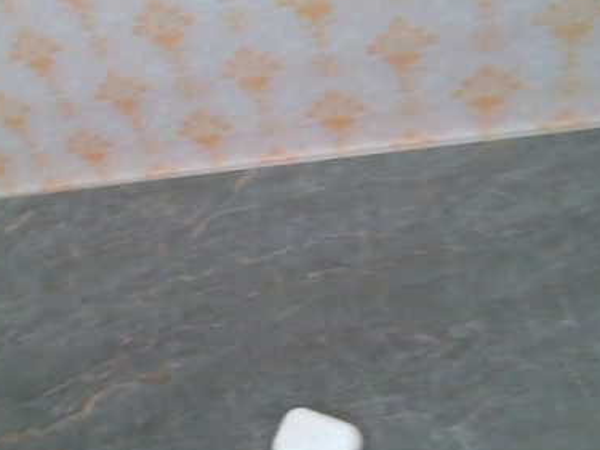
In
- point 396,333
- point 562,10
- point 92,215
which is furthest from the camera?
point 92,215

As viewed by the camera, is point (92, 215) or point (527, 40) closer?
point (527, 40)

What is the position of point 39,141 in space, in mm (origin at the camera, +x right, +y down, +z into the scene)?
(-303, -97, 707)

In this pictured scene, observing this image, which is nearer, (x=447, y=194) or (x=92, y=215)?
(x=447, y=194)

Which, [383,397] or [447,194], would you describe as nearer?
[383,397]

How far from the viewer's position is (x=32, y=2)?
584 millimetres

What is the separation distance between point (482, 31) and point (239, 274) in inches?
11.94

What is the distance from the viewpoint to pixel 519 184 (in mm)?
573

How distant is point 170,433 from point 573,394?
292 mm

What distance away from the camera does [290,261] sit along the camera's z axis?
1.869 ft

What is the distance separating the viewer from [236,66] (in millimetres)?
618

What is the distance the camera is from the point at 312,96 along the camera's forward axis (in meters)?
0.635

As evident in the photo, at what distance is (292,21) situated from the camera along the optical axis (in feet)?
1.906

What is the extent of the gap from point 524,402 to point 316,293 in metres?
0.184

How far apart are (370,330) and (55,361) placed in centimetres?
28.6

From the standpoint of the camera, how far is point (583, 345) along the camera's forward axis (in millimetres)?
456

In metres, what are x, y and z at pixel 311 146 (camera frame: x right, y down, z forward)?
(0.011, -0.083, 0.679)

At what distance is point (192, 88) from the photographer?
640mm

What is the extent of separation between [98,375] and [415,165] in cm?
35.4

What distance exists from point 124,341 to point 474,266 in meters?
0.309

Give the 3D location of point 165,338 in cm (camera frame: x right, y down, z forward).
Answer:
(-11.9, 10.0, 54.0)

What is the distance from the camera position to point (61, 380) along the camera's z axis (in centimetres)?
53.1

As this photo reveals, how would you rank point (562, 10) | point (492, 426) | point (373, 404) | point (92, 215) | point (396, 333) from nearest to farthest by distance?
point (492, 426)
point (373, 404)
point (396, 333)
point (562, 10)
point (92, 215)
